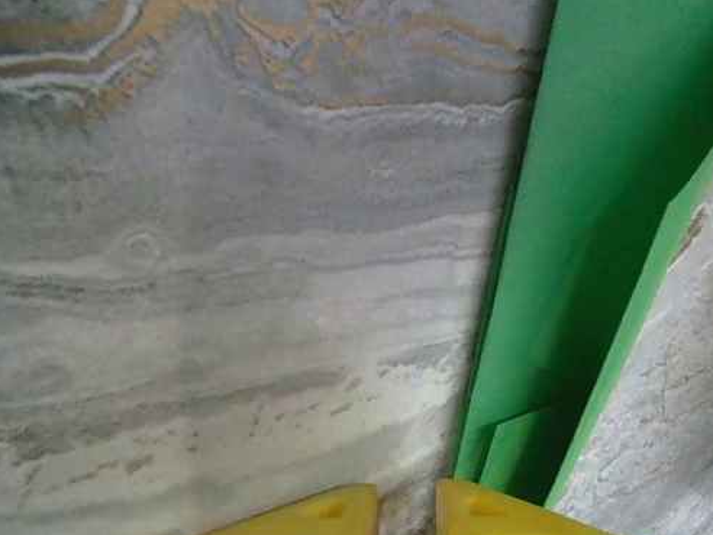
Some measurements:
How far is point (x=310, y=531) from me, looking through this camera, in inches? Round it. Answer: 3 in
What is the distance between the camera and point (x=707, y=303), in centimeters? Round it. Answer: 14 cm
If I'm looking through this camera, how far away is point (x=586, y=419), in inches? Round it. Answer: 5 in
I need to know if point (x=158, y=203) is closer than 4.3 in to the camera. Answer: yes
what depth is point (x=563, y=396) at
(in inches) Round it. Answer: 4 in
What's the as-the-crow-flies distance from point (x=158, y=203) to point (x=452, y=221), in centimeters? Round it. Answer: 4 cm
